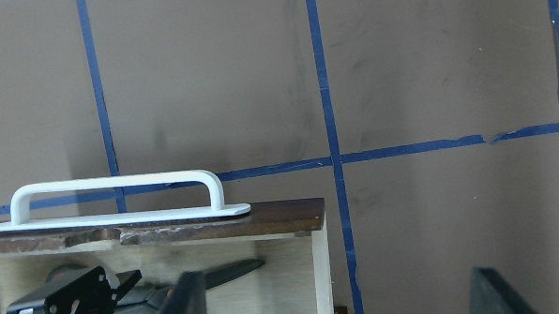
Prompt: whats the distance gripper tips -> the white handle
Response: 291 mm

